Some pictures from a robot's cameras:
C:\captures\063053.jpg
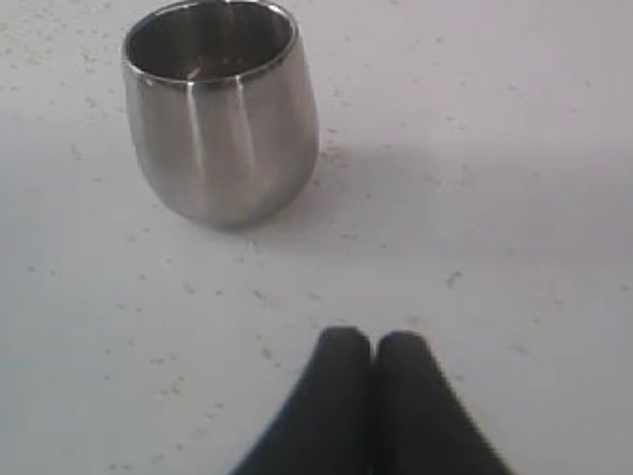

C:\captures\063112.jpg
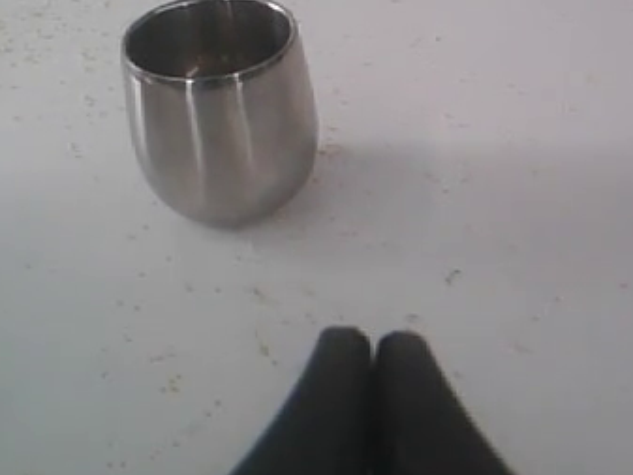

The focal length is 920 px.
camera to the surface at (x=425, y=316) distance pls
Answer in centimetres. approximately 34.8 centimetres
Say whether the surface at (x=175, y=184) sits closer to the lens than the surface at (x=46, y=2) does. yes
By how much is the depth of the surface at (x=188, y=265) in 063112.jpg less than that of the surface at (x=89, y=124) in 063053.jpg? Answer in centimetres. 8.6 centimetres
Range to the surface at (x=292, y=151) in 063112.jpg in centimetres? approximately 38.2 centimetres
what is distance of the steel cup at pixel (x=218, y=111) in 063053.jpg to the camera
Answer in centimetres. approximately 35.2 centimetres
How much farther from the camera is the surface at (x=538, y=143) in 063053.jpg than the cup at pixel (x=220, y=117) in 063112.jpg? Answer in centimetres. 6.7 centimetres
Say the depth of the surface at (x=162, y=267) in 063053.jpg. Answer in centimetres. approximately 38.5 centimetres
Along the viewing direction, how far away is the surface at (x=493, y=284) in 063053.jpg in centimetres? approximately 35.8 centimetres
